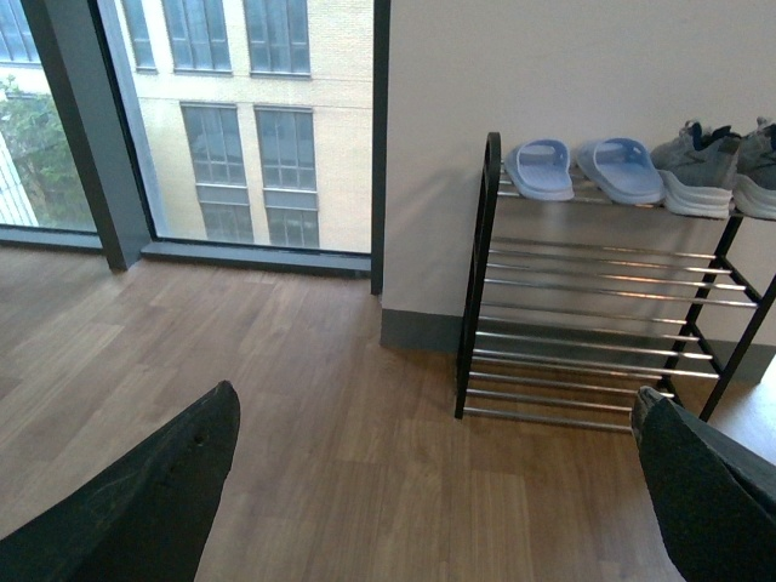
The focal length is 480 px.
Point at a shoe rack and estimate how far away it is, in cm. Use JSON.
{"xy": [526, 375], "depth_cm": 112.3}
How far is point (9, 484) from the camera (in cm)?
89.2
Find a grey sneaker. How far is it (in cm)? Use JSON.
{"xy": [696, 164], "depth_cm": 73.9}
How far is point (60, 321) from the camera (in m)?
1.311
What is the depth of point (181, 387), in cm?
110.7
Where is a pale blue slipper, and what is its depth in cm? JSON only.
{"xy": [537, 164], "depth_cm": 88.1}
